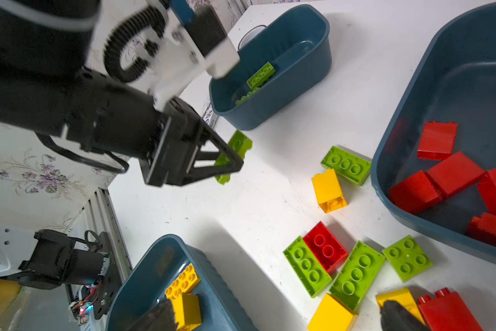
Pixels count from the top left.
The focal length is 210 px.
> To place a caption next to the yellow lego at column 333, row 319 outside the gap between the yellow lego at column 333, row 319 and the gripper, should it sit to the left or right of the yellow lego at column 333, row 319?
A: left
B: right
B: right
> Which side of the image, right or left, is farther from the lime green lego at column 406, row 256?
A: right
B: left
B: left
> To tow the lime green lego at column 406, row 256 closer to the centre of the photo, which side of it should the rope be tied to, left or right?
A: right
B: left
B: left
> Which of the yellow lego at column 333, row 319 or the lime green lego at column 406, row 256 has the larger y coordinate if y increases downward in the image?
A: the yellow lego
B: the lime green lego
A: the yellow lego
